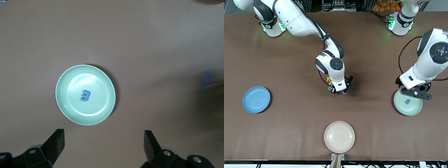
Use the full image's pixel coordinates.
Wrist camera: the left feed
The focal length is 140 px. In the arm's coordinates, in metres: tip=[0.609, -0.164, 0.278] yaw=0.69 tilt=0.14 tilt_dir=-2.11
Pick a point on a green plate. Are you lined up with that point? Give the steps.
Green plate: at (63, 101)
Going straight down, the gripper lands at: (121, 92)
Offset right in the image ≈ -0.196 m
Offset up in the image ≈ -0.027 m
Image right, in the arm's axes = (cos(yaw), sin(yaw)) = (cos(0.69), sin(0.69)) = (0.771, 0.637)
Image up, in the arm's axes = (-sin(yaw), cos(yaw)) = (-0.637, 0.771)
Move = offset right × image right + offset up × image up = -0.196 × (0.771, 0.637) + (-0.027) × (-0.637, 0.771) = (-0.134, -0.146) m
Target = tip + move = (0.609, -0.164) + (-0.134, -0.146) = (0.475, -0.310) m
Distance to move = √((-0.134)² + (-0.146)²) = 0.198 m
Lined up (within 0.02 m)? 0.198 ≥ 0.02, so no
